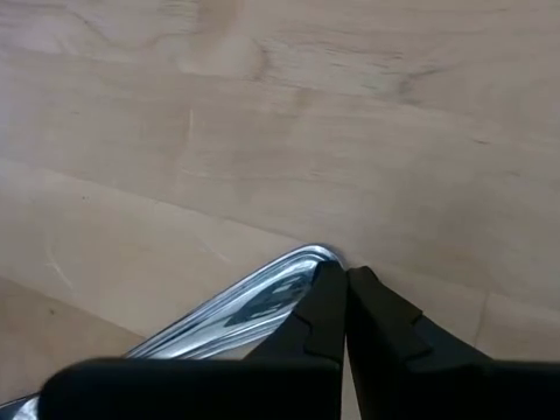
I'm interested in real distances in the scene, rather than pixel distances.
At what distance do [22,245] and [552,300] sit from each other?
0.180m

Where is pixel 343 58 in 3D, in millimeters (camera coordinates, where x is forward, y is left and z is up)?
(112, -19, 45)

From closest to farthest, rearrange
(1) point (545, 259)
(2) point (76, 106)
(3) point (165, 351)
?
1. (1) point (545, 259)
2. (3) point (165, 351)
3. (2) point (76, 106)

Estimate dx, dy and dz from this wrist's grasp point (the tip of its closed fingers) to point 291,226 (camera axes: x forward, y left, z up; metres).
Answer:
(0.006, 0.015, 0.014)

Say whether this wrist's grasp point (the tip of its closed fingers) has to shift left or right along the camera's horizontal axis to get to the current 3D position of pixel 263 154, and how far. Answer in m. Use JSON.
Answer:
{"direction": "left", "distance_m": 0.024}

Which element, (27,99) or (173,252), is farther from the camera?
(27,99)

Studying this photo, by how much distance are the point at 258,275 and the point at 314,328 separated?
52mm

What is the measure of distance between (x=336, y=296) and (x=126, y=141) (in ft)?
0.326

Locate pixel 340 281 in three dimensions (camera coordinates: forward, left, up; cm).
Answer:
(8.9, -1.4, -1.7)

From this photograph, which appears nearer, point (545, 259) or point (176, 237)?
point (545, 259)

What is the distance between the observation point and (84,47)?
0.495 feet

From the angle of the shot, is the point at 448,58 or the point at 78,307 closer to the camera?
the point at 448,58

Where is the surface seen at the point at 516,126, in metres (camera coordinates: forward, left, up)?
(0.093, -0.061, 0.022)

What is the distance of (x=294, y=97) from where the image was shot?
11.7 centimetres

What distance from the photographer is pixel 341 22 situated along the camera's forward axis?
0.114m

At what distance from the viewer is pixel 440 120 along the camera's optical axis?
0.101 meters

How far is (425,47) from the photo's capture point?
10.4 centimetres

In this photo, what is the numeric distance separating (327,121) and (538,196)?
0.198ft

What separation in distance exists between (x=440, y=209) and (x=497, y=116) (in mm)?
29

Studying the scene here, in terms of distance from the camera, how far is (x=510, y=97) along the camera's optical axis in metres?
0.095

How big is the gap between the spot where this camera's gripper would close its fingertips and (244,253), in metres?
0.032

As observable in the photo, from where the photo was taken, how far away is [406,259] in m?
0.101

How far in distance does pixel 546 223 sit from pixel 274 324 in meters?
0.080

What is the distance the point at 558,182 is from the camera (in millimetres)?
89

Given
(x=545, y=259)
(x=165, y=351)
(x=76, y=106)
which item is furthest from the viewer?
(x=76, y=106)

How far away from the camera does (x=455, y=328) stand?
0.095 meters

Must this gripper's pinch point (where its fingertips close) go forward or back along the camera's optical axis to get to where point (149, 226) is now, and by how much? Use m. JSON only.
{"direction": "forward", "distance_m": 0.025}
